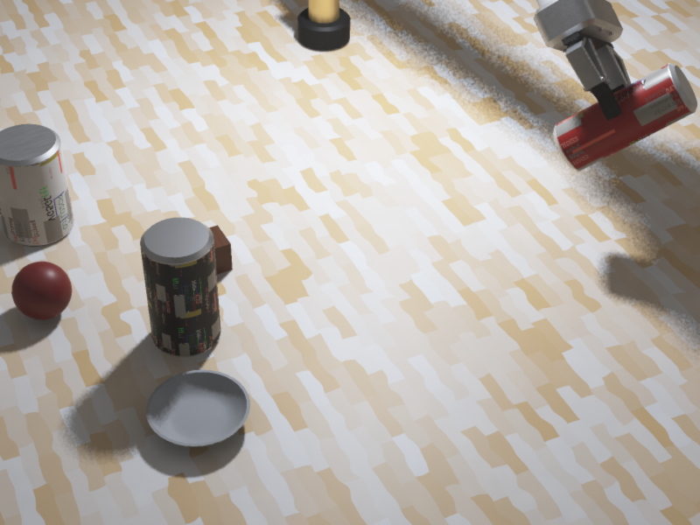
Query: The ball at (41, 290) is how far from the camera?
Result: Roughly 110.4 centimeters
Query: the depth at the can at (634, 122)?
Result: Roughly 112.3 centimeters
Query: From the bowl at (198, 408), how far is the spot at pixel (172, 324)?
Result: Roughly 8.2 centimeters
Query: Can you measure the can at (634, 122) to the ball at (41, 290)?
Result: Roughly 58.9 centimeters
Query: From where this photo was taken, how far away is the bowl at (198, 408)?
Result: Roughly 105.0 centimeters
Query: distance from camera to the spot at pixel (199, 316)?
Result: Roughly 107.4 centimeters
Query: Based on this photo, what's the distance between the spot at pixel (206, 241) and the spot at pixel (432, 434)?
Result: Roughly 26.5 centimeters
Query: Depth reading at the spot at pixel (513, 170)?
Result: Roughly 134.8 centimeters
